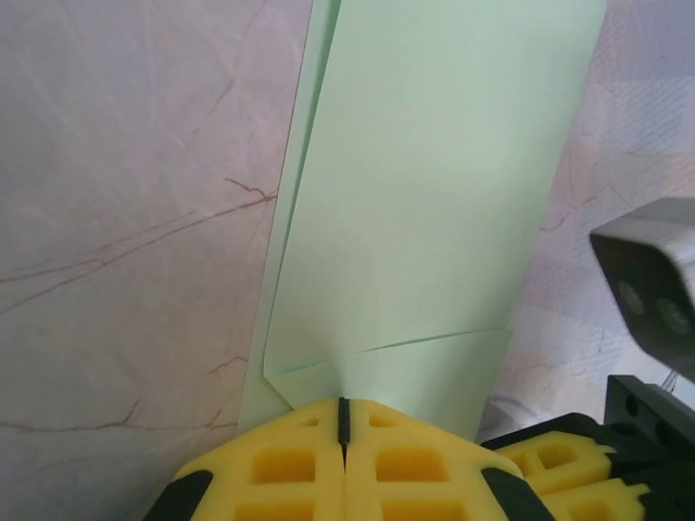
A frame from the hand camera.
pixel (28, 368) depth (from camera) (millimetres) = 52
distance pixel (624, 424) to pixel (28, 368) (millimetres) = 156
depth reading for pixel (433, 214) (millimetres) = 100
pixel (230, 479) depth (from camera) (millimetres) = 61
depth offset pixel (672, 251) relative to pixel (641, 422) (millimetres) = -41
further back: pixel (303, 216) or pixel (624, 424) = pixel (624, 424)
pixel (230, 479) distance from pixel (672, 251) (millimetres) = 100
